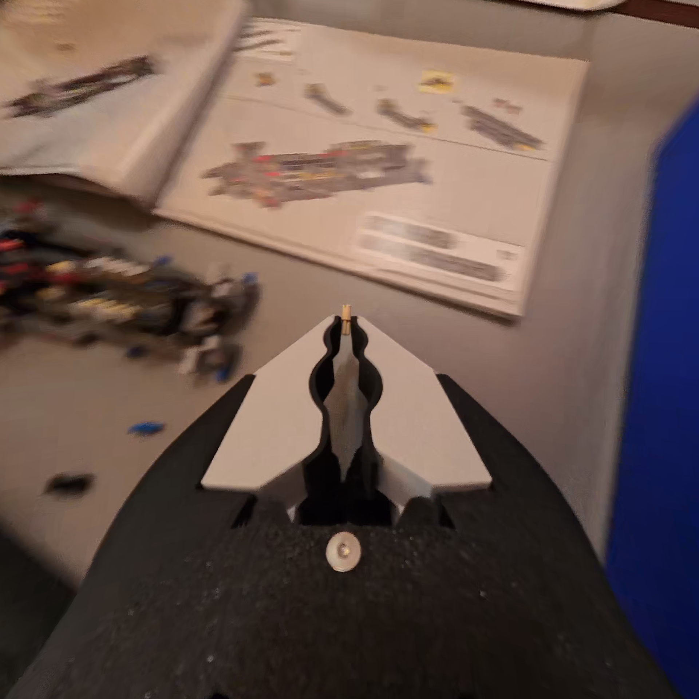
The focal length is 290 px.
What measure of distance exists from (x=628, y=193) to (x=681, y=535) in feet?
0.61

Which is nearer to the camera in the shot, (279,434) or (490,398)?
(279,434)

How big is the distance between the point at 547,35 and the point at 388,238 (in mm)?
198

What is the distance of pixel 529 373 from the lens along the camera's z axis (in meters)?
0.17

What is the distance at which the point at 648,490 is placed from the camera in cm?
12.6

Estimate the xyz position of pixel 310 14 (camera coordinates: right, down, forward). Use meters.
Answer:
(-0.032, -0.277, 0.243)

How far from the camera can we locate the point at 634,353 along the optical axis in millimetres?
158

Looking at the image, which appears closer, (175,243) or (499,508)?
(499,508)

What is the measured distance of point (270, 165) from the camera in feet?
0.69

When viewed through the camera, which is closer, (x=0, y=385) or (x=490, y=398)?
(x=490, y=398)

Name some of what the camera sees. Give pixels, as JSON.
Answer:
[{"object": "small tan peg", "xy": [346, 319]}]

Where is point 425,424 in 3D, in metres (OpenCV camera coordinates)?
(0.020, 0.020, 0.078)

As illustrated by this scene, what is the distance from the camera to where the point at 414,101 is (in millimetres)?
209

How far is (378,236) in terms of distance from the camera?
0.624 feet

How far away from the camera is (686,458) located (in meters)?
0.11

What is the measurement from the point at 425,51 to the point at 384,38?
0.03m

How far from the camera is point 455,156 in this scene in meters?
0.20

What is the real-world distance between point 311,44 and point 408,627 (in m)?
0.34
